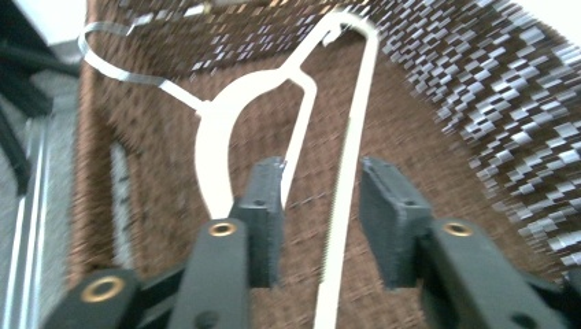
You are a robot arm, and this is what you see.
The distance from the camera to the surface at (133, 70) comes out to 242 millimeters.
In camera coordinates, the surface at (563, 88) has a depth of 174 millimeters.
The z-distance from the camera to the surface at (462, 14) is 224 millimeters.
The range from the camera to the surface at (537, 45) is 181 millimeters.
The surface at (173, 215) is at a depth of 232 millimeters.
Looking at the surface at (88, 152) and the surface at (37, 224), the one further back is the surface at (37, 224).
